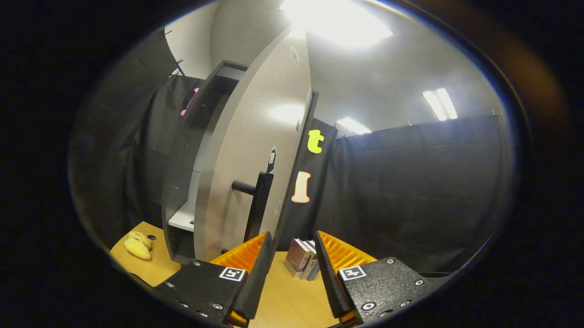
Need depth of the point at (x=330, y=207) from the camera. 52.2 in
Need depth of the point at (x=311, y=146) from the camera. 58.8 in
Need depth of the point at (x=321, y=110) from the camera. 103.3 in
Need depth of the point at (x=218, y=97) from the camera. 21.6 in
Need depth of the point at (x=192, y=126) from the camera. 15.3 in
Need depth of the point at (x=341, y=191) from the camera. 51.6 in
